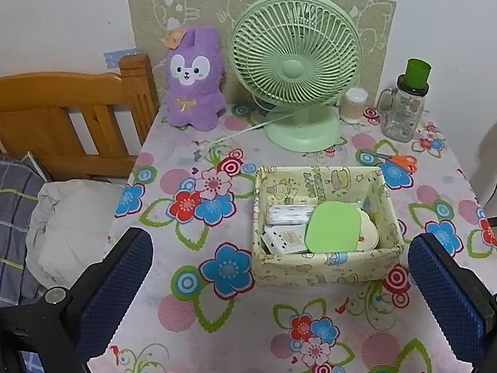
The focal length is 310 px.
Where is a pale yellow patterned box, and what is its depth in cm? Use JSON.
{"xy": [362, 186], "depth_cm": 48.8}
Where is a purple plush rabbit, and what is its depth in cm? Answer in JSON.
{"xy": [195, 64], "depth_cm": 61.4}
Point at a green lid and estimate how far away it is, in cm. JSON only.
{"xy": [418, 71], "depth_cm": 56.6}
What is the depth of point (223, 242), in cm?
47.0
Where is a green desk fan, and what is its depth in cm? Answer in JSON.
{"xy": [295, 48], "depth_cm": 44.6}
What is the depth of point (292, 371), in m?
0.320
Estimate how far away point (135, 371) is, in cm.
29.7
